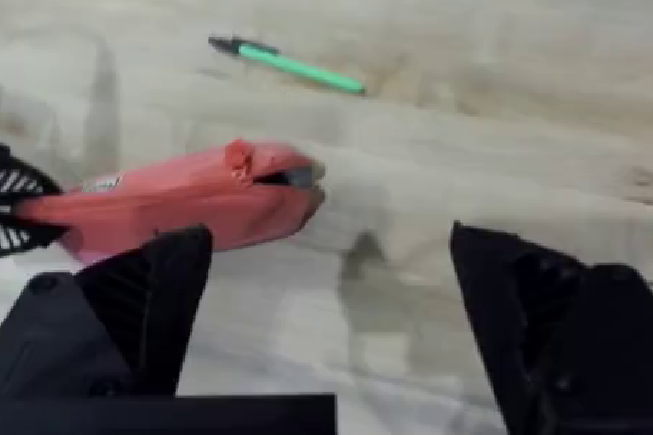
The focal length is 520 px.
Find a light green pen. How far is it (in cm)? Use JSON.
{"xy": [257, 52], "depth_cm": 45.5}
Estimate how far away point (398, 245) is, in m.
0.43
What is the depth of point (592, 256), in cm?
39.9
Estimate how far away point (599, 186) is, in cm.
40.3
